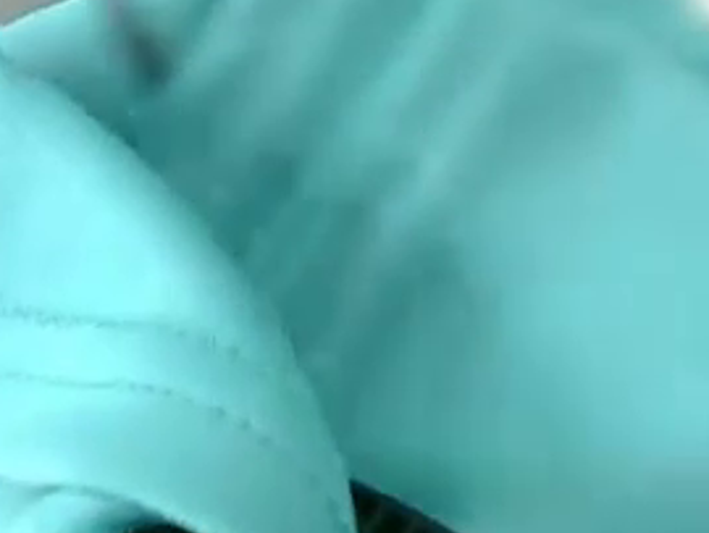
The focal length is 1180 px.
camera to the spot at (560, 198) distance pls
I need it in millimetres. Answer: Close to 176 millimeters.
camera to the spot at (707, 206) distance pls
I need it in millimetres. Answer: Close to 173 millimeters.
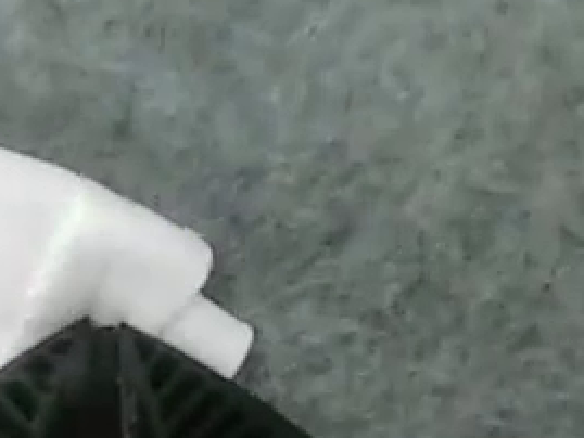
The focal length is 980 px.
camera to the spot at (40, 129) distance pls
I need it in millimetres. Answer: Close to 123 millimeters.
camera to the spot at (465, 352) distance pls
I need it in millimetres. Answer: Close to 137 millimeters.
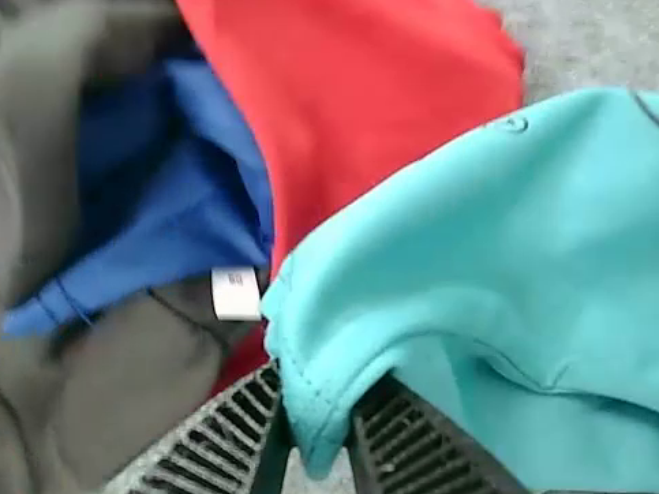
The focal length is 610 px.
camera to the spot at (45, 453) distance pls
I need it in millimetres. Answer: Close to 221 millimeters.
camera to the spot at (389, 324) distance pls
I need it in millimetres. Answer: Close to 123 millimeters.
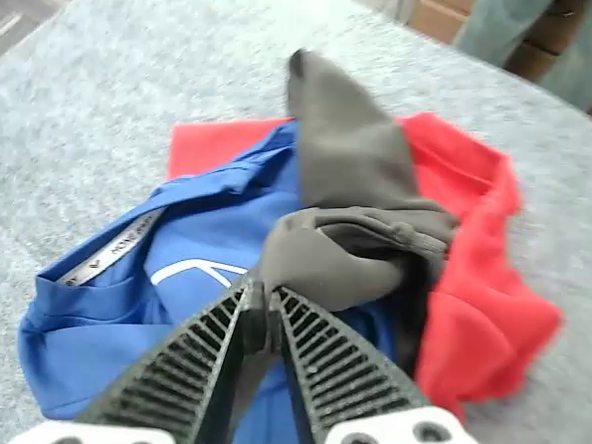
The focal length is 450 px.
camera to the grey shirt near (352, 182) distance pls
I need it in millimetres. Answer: Close to 228 millimeters.
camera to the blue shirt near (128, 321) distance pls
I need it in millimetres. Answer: Close to 264 millimeters.
